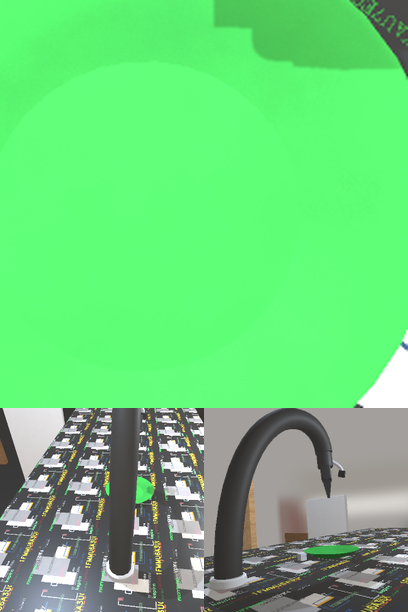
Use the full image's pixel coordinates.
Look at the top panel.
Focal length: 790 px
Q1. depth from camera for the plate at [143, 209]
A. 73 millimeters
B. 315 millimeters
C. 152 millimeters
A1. B

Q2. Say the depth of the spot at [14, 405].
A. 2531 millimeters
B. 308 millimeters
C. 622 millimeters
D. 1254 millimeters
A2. B

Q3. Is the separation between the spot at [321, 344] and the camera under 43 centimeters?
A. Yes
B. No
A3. A

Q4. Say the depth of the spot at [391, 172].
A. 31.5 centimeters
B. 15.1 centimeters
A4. A

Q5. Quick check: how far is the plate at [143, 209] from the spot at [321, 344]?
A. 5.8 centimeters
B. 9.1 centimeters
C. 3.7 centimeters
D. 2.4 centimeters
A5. B

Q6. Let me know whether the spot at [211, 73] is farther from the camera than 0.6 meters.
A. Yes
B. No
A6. B

